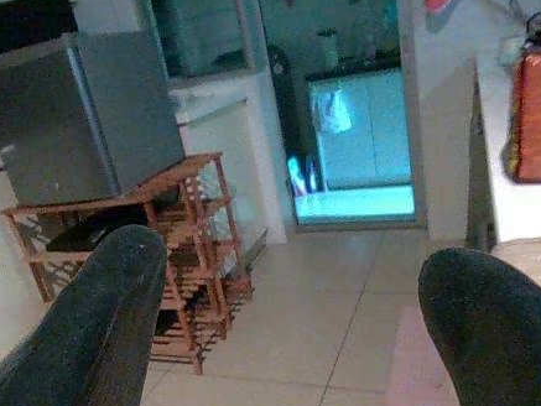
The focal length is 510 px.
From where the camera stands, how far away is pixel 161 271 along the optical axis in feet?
0.32

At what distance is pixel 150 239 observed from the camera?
97 millimetres

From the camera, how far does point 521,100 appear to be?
19.68 inches

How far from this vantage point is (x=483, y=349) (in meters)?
0.08

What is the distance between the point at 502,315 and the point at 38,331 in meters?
0.07

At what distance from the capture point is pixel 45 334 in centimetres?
6.6

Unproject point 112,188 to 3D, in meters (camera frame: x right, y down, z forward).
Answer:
(-0.455, -0.041, 1.451)

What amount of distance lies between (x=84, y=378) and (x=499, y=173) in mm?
580

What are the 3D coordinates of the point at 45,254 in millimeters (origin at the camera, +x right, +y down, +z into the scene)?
(-745, 170, 1652)

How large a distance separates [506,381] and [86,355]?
0.06 metres

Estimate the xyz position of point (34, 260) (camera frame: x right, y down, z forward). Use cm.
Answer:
(-78.8, 19.2, 166.2)

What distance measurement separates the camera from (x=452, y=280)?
9.3 cm

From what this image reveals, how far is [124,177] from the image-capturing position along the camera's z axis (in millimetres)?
1487

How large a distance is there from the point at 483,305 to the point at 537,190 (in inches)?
19.15

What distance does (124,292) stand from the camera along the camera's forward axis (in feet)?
0.25

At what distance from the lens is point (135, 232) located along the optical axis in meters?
0.10
